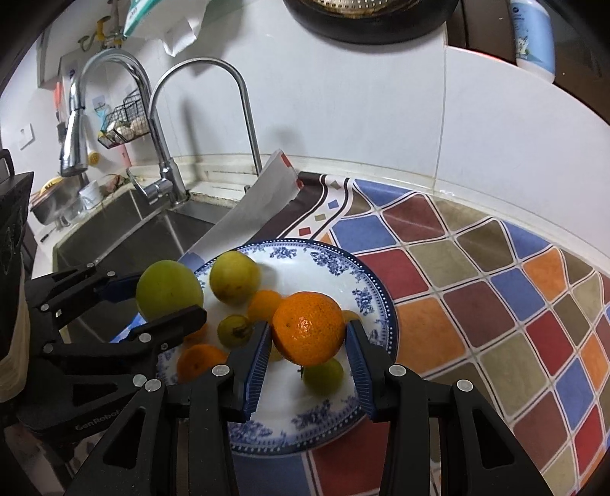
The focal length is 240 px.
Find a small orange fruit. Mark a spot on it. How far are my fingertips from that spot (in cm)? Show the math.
Where the fingertips would meet: pixel (310, 327), depth ≈ 12.9 cm
Small orange fruit: pixel (265, 304), depth ≈ 18.3 cm
Forward = object depth − fingertip depth = 18.3 − 12.9 = 5.4 cm
Right of the fingertips ≈ -3.5 cm
Down from the fingertips ≈ -0.4 cm
Straight-line distance = √(forward² + right² + down²) = √(5.4² + (-3.5)² + (-0.4)²) = 6.4 cm
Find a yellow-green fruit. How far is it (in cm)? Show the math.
Position in the image: (234, 276)
Edges: (218, 300), (250, 257)
Size in pixels = √((250 − 218)² + (300 − 257)²) = 54 px
Actual size ≈ 4.8 cm
Depth = focal length × actual size ÷ size in pixels = 240 × 4.8 ÷ 54 = 21.3 cm
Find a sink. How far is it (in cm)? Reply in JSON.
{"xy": [126, 232], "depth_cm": 41.4}
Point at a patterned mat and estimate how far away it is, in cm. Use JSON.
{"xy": [476, 290], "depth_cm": 20.5}
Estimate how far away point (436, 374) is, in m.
0.152
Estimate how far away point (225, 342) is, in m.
0.172
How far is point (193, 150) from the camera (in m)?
0.475
